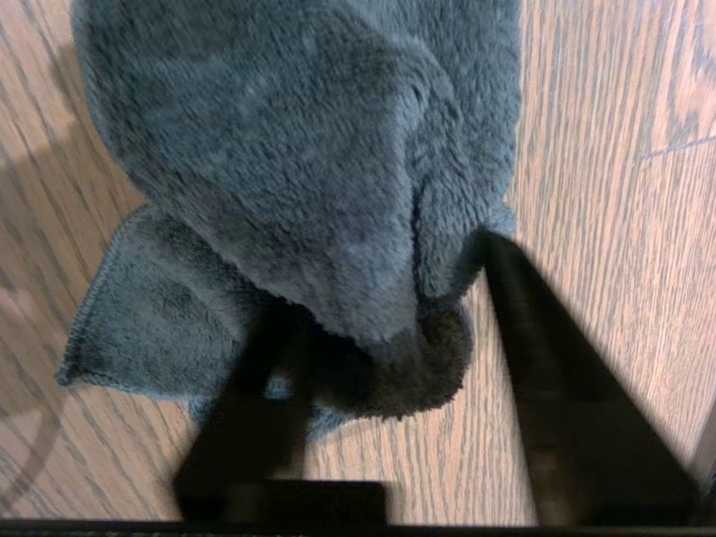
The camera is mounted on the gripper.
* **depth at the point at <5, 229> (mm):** 130
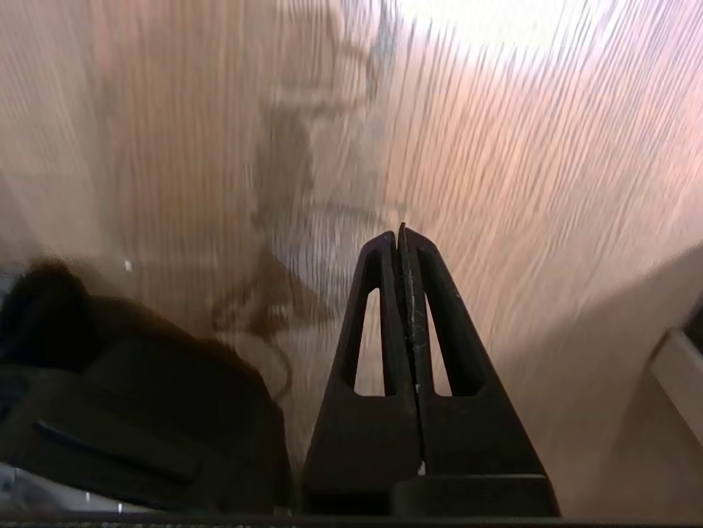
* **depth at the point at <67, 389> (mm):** 350
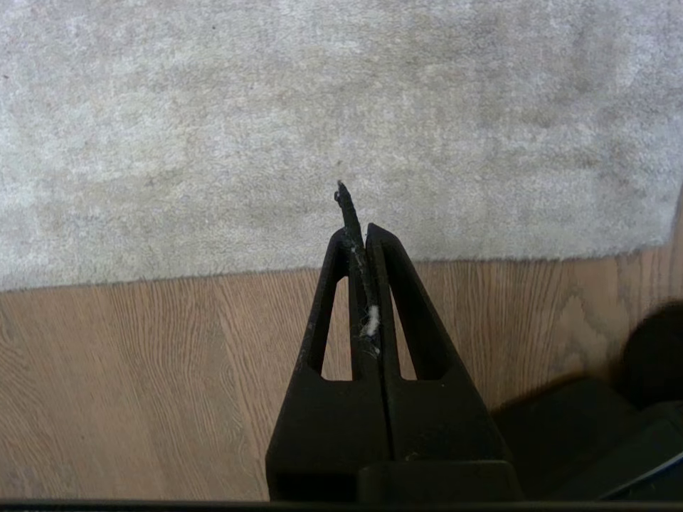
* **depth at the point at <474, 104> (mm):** 424
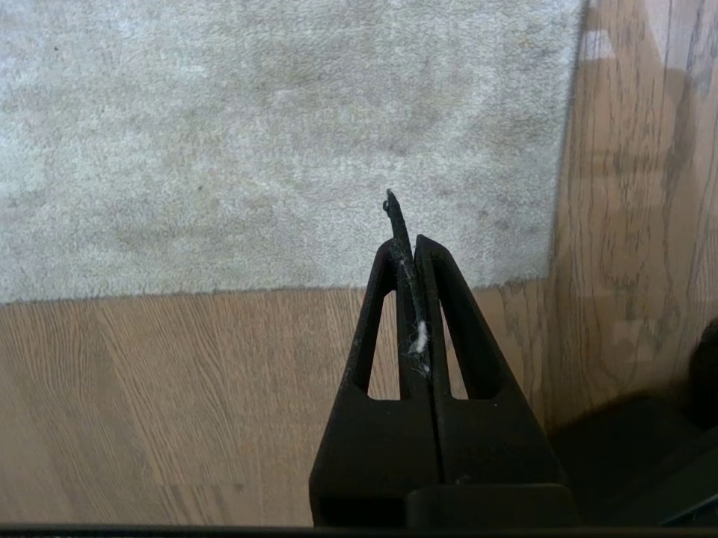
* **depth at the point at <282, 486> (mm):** 625
